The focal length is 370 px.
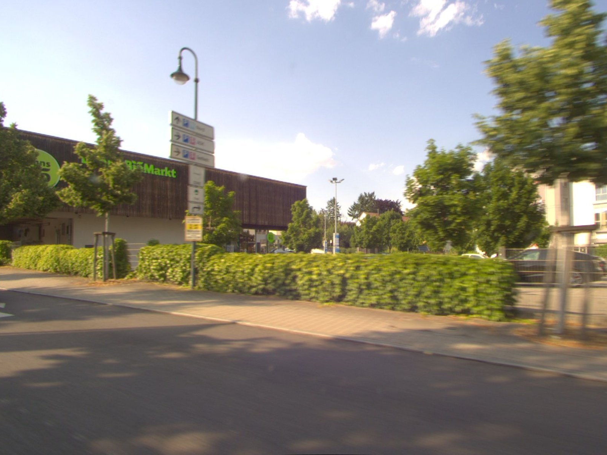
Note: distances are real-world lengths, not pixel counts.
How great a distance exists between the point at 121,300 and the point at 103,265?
5.25 meters

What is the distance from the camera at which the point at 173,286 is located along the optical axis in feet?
37.8

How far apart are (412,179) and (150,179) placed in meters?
27.0

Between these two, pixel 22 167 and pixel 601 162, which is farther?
pixel 22 167

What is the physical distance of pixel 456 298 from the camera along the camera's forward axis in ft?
22.3

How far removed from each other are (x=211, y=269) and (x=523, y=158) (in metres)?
8.11

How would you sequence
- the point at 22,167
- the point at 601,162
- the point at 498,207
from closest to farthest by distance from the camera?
the point at 601,162, the point at 498,207, the point at 22,167

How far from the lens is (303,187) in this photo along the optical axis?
5003 centimetres

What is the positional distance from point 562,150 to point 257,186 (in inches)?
1586

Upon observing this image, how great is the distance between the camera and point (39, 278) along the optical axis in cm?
1407

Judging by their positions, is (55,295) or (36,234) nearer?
(55,295)

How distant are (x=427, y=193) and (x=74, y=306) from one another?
12515 mm

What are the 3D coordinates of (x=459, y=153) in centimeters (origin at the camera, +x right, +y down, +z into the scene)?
(596, -272, 1389)

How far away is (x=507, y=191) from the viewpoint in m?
19.5

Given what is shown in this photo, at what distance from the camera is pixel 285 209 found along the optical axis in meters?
47.3

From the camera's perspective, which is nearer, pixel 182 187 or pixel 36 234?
pixel 182 187

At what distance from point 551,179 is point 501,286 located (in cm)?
194

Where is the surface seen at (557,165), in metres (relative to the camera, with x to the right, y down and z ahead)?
(3.72, -0.87, 5.26)

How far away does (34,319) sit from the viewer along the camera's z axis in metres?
7.37

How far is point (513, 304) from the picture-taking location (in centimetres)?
660

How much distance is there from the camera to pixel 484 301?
21.6 feet

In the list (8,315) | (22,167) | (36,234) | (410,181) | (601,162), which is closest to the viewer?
(601,162)

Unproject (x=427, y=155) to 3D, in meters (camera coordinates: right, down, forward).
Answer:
(5.23, -2.91, 15.47)
